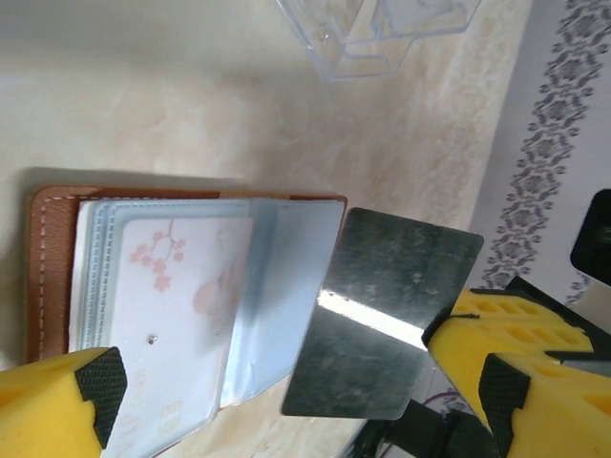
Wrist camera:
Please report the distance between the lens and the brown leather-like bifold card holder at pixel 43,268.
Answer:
9.3 cm
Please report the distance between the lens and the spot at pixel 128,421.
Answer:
12.0 cm
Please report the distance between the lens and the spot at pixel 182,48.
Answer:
10.9 cm
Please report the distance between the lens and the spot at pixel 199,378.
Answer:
14.3 cm
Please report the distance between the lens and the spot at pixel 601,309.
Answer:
17.8 cm
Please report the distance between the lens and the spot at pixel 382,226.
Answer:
12.8 cm
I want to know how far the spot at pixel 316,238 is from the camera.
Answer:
18.8 cm
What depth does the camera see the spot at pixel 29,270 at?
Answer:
9.1 cm
